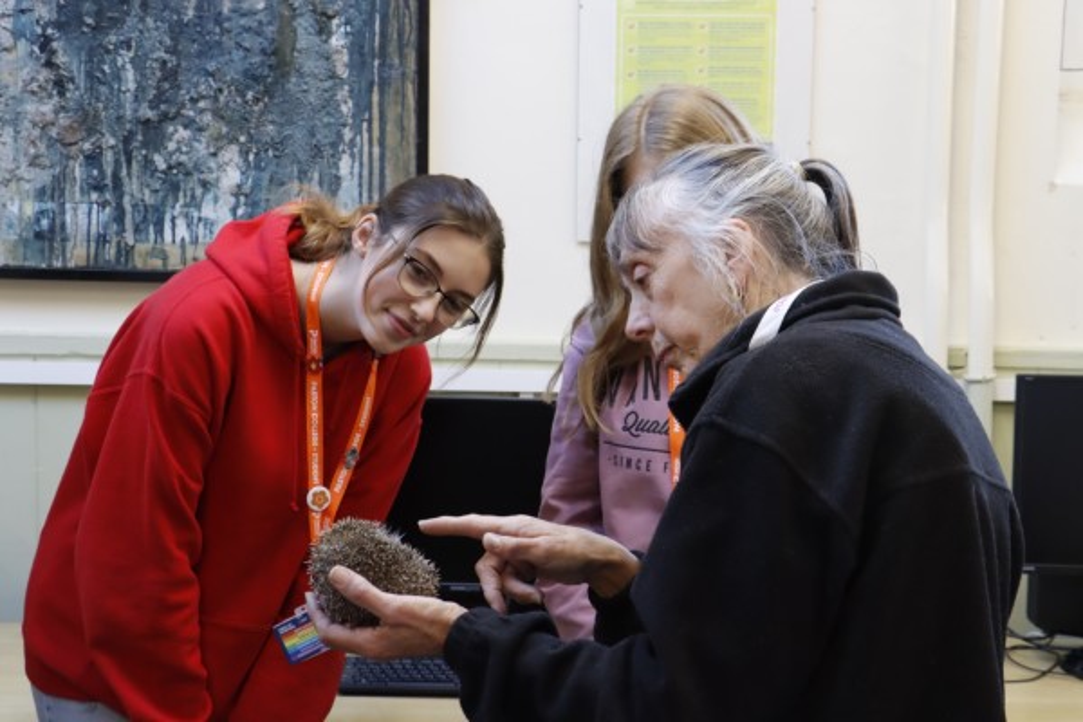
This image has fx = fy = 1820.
distance from camera to the black keyboard at pixel 399,677: 2.22 m
depth at the woman's eyeglasses at pixel 432,286: 1.92 m
the pink hoodie at pixel 607,468 camera depth: 2.02 m
the orange lanyard at pixel 313,408 observed depth: 1.93 m
farther item, point 213,437 vs the computer monitor at pixel 472,475: the computer monitor at pixel 472,475
camera-to-point 511,94 distance: 2.56 m
point 175,204 depth value: 2.53 m
